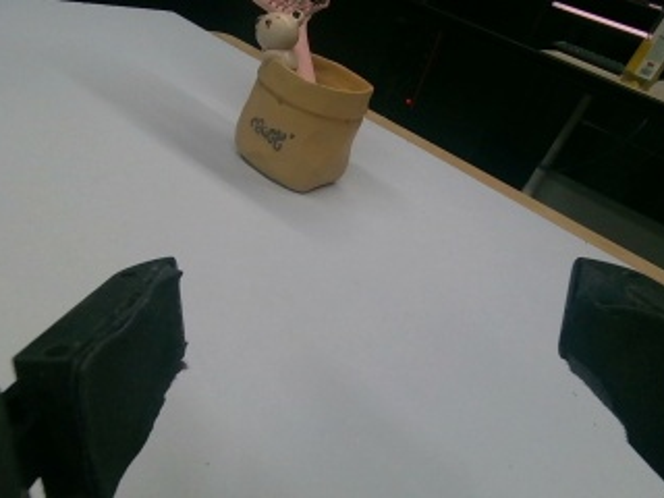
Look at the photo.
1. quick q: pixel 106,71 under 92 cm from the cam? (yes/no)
yes
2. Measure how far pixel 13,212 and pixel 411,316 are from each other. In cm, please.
21.0 cm
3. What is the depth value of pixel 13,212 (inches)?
8.7 in
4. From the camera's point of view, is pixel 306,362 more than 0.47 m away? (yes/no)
no
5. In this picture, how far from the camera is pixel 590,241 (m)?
0.456 m
